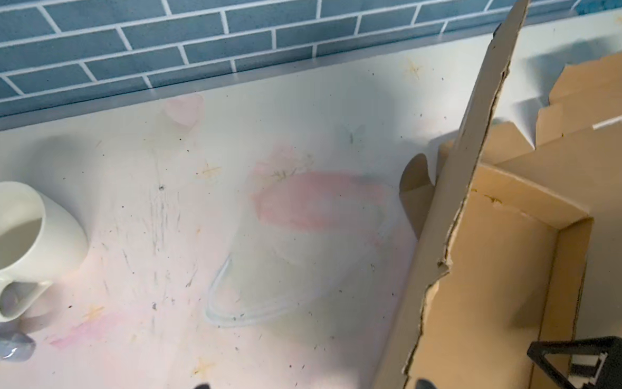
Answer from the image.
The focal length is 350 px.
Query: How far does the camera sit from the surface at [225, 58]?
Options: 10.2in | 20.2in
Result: 20.2in
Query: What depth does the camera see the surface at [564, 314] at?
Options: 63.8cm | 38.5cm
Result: 38.5cm
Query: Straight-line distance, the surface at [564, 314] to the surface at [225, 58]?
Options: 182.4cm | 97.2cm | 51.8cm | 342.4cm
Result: 51.8cm
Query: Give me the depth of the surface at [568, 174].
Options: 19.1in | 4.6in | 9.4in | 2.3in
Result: 19.1in
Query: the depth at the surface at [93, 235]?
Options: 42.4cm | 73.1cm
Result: 42.4cm
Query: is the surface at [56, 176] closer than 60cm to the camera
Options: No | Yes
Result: Yes
